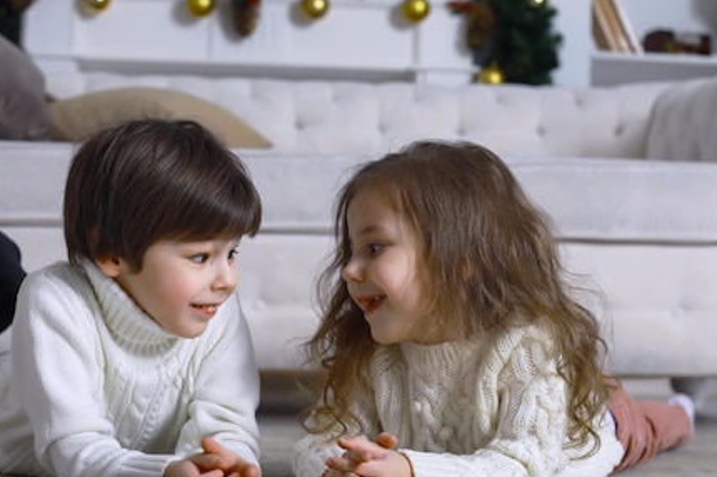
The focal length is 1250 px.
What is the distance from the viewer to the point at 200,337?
1332 mm

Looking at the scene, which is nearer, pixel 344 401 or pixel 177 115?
pixel 344 401

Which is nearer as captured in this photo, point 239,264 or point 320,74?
point 239,264

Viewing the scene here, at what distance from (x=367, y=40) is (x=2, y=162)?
91.6 inches

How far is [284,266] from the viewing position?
2.12 meters

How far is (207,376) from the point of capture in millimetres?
1315

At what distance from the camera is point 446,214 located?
4.20ft

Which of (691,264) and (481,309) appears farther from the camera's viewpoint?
(691,264)

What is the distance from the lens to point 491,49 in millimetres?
4320

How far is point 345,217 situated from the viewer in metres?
1.36

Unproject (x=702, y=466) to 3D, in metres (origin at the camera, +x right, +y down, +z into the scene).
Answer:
(0.46, 0.30, 1.68)

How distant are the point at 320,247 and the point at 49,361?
943 millimetres

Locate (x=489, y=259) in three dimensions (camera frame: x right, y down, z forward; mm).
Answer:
(135, 22, 1299)

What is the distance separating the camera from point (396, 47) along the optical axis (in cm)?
430

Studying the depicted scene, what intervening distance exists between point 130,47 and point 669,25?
201cm

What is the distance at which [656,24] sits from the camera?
474 centimetres

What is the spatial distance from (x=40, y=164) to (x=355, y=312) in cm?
93

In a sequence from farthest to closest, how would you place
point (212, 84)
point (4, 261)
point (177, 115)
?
1. point (212, 84)
2. point (177, 115)
3. point (4, 261)

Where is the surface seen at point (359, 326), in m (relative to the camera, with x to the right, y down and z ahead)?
(0.00, 0.10, 1.38)

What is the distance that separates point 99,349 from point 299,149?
1.62 metres

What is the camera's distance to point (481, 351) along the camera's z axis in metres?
1.30

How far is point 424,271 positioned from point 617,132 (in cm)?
176

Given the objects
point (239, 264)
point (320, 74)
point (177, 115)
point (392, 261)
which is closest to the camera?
point (392, 261)
